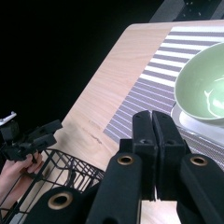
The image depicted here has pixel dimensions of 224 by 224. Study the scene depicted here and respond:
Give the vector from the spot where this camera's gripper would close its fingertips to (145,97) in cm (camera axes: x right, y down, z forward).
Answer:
(5.2, -3.7, 31.4)

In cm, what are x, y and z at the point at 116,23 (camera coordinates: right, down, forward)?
(2.8, -55.7, 127.8)

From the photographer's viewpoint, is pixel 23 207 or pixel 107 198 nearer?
pixel 107 198

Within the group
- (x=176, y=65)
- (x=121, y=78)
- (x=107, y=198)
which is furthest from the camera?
(x=121, y=78)

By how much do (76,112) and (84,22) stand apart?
30.38 inches

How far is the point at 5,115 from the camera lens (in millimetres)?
1100

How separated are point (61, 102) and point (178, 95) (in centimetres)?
102.8

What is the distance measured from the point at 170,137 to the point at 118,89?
42.6cm

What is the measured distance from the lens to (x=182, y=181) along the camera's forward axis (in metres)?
0.069

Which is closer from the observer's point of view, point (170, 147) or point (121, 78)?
point (170, 147)

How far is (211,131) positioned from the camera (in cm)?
28.9

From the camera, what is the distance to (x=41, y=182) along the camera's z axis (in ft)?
1.750

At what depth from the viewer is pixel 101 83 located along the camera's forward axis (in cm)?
56.9

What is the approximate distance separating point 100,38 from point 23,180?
3.226 ft

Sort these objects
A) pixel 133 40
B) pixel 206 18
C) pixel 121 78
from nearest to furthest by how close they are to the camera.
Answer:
pixel 121 78
pixel 133 40
pixel 206 18

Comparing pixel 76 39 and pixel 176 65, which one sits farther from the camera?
pixel 76 39

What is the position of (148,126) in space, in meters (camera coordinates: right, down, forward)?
(0.017, 0.007, 0.092)

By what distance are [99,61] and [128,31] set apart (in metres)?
0.692

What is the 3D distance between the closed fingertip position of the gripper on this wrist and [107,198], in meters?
0.063

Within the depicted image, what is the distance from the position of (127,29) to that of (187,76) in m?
0.385

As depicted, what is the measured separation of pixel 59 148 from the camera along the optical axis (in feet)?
1.808

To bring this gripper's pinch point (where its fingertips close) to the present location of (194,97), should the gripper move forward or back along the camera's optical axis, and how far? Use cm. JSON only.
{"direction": "forward", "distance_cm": 19.1}

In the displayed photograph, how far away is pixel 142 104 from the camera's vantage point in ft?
1.376

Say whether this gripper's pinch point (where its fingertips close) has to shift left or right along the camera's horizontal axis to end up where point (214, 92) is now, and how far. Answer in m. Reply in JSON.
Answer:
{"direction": "right", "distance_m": 0.141}

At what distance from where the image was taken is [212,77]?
30.3cm

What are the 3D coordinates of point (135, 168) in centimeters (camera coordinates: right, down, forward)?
(0.8, 1.8, 6.6)

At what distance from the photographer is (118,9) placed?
1253 millimetres
